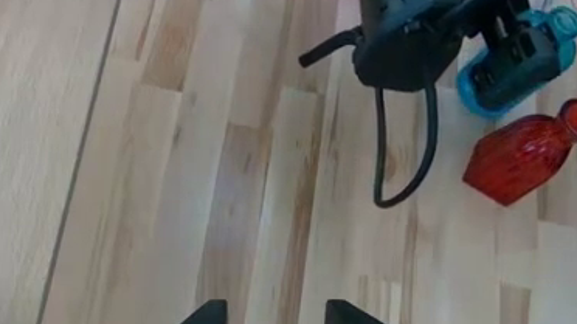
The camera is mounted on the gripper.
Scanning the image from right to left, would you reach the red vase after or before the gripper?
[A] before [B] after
[A] before
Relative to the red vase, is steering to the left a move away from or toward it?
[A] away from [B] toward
[A] away from
